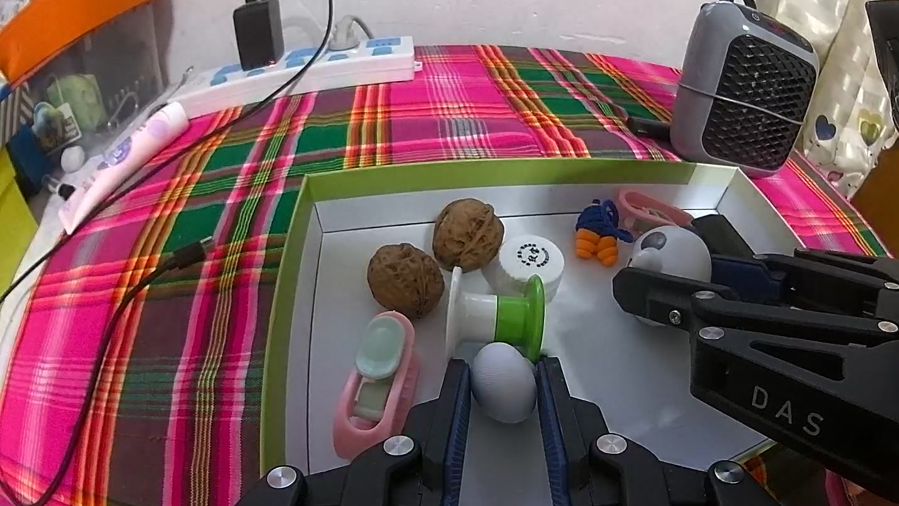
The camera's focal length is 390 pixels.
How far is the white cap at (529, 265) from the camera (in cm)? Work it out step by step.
Actual span ≈ 2.8 cm
Opposite edges: (492, 261), (563, 270)
Span in the image = √((563 - 492)² + (270 - 261)²) = 72 px
Depth = focal length · actual span / span in the image = 390 · 2.8 / 72 = 15.2 cm
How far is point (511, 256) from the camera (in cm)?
15.1
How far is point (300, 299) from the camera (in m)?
0.131
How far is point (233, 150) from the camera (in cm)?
22.2
